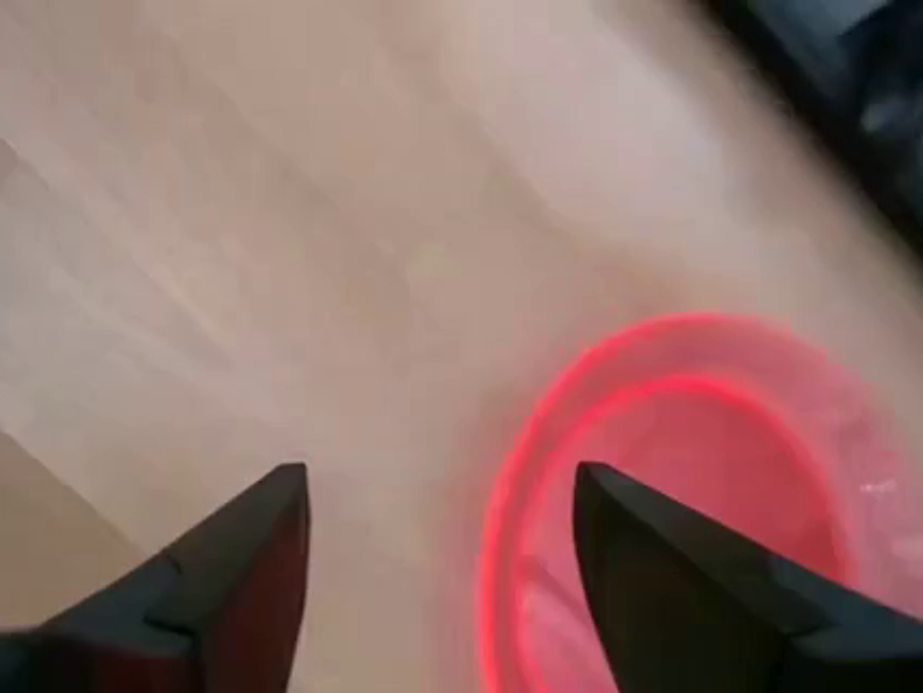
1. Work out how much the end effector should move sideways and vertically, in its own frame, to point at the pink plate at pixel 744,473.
right by 10.2 cm / down by 4.2 cm
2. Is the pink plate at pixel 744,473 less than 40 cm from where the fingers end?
yes
